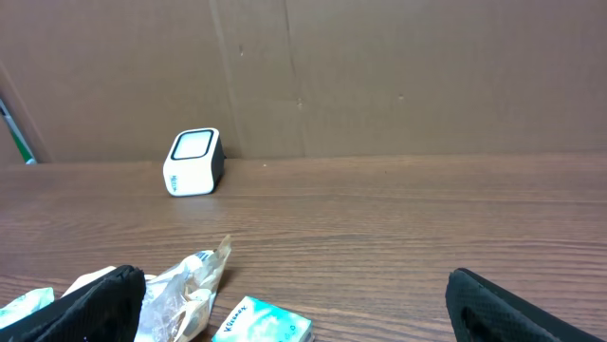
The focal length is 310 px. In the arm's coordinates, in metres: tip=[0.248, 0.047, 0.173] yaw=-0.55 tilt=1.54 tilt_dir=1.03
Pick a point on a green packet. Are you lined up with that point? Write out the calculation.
Green packet: at (258, 322)
Spot straight below the gripper: below the image
Gap right in the image ≈ -0.057 m
Gap up in the image ≈ 0.110 m
Image right, in the arm's axes = (cos(yaw), sin(yaw)) = (cos(-0.55), sin(-0.55)) = (0.853, -0.523)
Image up, in the arm's axes = (-sin(yaw), cos(yaw)) = (0.523, 0.853)
Move = gap right · image right + gap up · image up = -0.057 · (0.853, -0.523) + 0.110 · (0.523, 0.853) = (0.009, 0.124) m
New position = tip + move = (0.248, 0.047) + (0.009, 0.124) = (0.257, 0.171) m
Length of the move = √(0.009² + 0.124²) = 0.124 m
Lined up (within 0.02 m)? 0.124 ≥ 0.02, so no
